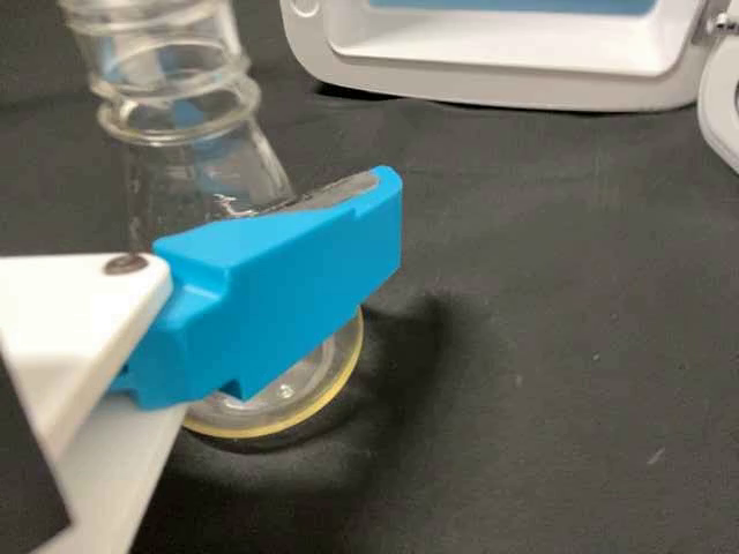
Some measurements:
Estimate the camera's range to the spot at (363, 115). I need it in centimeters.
That's 29.8 centimeters.

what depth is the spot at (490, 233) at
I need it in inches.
Depth: 8.9 inches.

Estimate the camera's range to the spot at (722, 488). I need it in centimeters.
Depth: 15.1 centimeters.

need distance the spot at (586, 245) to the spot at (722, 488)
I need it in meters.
That's roughly 0.103 meters.

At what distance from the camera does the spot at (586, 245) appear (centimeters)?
Roughly 21.8 centimeters.

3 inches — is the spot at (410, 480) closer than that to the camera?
no

